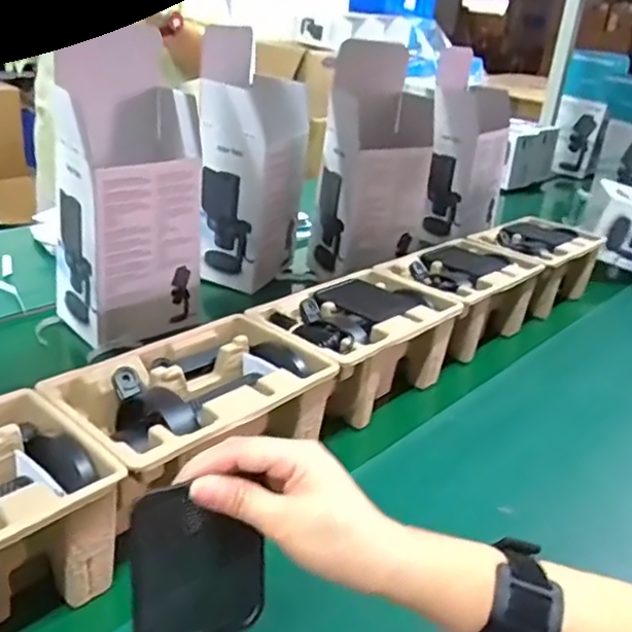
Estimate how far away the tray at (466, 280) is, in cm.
90.6
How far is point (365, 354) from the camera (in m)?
0.698
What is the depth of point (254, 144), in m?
0.957
